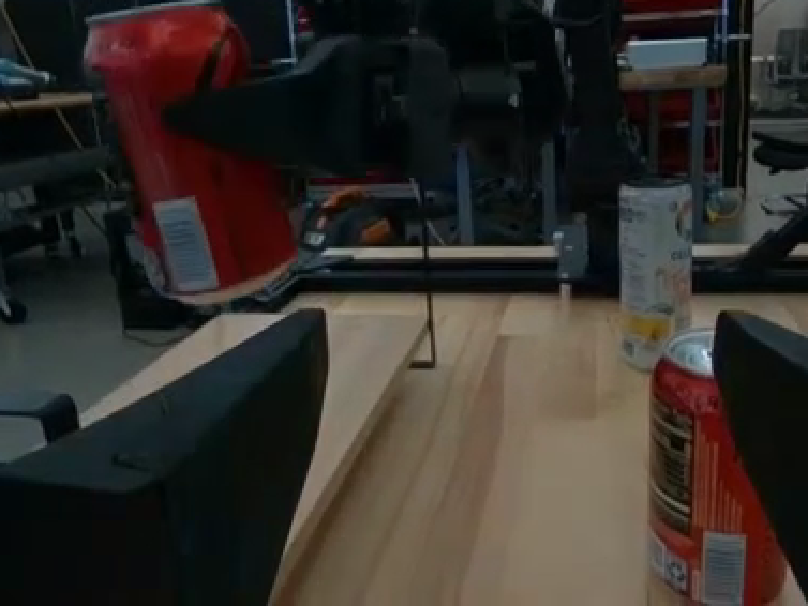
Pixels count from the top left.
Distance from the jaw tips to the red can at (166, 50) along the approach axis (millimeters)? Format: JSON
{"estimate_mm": 173}
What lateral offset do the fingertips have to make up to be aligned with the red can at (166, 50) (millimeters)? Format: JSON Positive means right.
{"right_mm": -128}
